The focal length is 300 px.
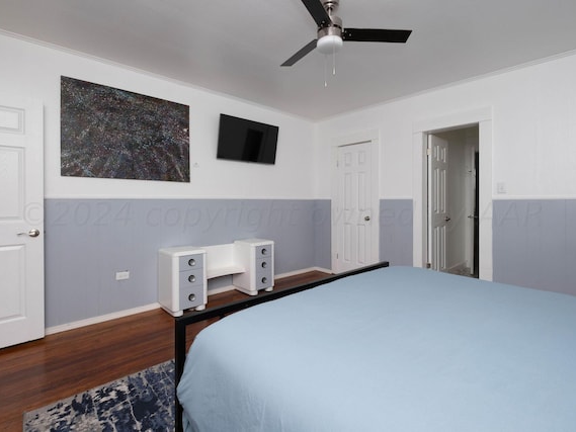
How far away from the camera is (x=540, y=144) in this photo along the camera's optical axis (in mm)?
2937

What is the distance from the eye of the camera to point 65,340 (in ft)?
8.03

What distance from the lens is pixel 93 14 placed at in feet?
6.97

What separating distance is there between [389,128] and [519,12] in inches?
75.0

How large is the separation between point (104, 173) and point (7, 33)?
1.25m

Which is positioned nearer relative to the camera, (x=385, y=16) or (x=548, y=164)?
(x=385, y=16)

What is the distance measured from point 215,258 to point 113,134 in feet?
5.75

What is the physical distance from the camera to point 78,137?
8.75 feet

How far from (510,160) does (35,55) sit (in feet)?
14.8

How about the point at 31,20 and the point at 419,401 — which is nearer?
the point at 419,401

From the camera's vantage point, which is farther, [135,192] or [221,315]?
[135,192]

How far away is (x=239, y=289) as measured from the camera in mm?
3900

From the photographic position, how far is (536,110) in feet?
9.67

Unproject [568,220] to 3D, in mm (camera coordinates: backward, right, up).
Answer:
(-2800, 2566, -37)

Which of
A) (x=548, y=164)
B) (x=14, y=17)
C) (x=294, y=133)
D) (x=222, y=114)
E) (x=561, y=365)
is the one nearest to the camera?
(x=561, y=365)

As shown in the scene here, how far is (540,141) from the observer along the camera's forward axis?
116 inches

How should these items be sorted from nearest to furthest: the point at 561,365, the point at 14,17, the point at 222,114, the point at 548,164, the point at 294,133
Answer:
the point at 561,365 < the point at 14,17 < the point at 548,164 < the point at 222,114 < the point at 294,133

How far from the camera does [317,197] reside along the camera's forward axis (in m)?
5.00

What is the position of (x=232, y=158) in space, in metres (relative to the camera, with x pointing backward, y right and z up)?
(-3.81, -0.72, 0.74)

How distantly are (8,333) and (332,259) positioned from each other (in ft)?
12.5

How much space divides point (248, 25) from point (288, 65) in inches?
16.0

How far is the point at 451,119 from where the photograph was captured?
3.46 m

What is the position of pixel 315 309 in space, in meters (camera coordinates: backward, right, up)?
(-1.31, 0.12, -0.41)
